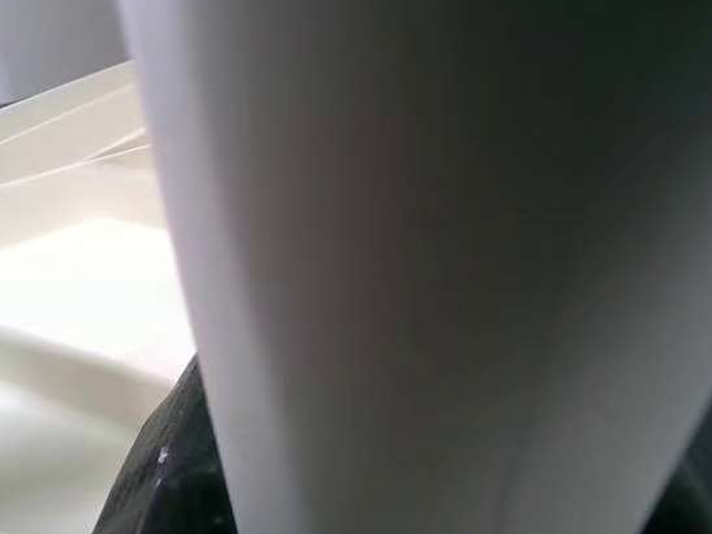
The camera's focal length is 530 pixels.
What's the range from the camera to the point at (539, 98) in mm? Just the number.

50

I'm checking: the point at (301, 336) further than 100 mm from the camera? Reply YES or NO.

NO

The point at (559, 423) — depth in mm? Just the number.

63

what is distance between the point at (301, 336) and the point at (306, 56)
I need it in mm. Just the number.

30

What's the distance from my viewpoint to the point at (159, 418) in mm? Just the number.

67

What's the camera depth reading for the point at (184, 117) in mm? Just the number.

59

Camera-to-point at (573, 332) range in mm? Just the number.

59

